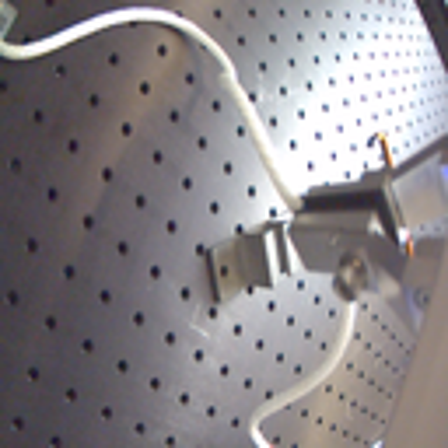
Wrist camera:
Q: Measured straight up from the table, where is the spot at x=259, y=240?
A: 23 mm
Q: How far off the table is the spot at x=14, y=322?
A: 0 mm
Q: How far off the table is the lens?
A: 213 mm
